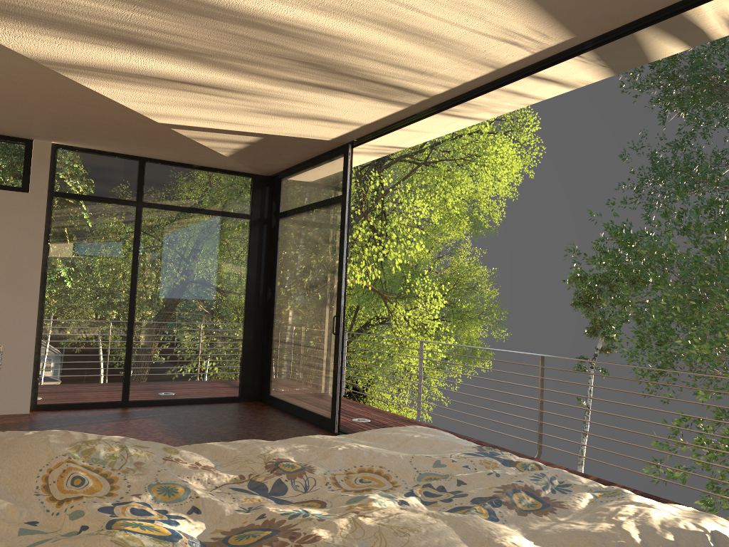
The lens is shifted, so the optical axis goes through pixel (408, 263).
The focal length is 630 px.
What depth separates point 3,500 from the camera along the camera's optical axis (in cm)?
131

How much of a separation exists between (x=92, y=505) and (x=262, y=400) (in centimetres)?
570

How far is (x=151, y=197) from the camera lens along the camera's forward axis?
20.9 feet

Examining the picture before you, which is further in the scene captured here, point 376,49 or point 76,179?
point 76,179

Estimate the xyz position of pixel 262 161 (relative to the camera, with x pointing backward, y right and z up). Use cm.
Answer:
(-604, -140, 99)

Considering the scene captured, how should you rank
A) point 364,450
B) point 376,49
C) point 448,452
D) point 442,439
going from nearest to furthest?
point 364,450, point 448,452, point 442,439, point 376,49

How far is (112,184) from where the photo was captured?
6.17 meters

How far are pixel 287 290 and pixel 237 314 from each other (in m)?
0.78

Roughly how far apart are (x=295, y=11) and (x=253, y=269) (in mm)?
4679

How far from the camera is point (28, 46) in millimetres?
2637

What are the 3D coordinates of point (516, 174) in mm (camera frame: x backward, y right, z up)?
(-13877, 2383, 1983)

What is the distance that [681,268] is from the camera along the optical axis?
29.1 ft

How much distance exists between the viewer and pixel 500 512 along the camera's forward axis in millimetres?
1596

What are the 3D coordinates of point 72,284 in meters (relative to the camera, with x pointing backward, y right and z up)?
(-5.95, -3.18, -0.19)

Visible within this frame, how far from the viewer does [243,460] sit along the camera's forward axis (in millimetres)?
1899

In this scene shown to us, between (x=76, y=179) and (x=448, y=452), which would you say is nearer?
(x=448, y=452)

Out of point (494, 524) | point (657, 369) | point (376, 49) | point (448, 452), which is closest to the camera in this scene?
point (494, 524)

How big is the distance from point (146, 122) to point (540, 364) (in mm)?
3290

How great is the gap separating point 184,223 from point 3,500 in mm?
5492

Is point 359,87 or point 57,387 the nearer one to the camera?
point 359,87

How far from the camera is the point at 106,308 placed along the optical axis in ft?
20.0

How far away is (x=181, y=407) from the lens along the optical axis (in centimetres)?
631

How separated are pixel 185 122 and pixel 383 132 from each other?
5.11 ft
